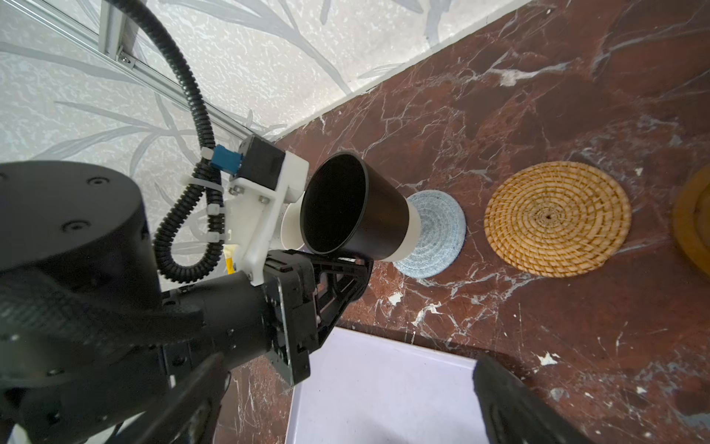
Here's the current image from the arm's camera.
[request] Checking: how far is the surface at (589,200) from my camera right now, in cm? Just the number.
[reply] 22.0
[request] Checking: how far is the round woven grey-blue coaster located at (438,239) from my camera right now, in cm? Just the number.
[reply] 30.3
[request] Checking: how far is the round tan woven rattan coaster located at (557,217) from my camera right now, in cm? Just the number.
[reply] 23.3
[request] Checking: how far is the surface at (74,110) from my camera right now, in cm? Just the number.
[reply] 55.2
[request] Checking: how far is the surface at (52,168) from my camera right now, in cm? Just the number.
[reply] 9.8
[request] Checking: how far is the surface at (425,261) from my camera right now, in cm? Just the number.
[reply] 30.7
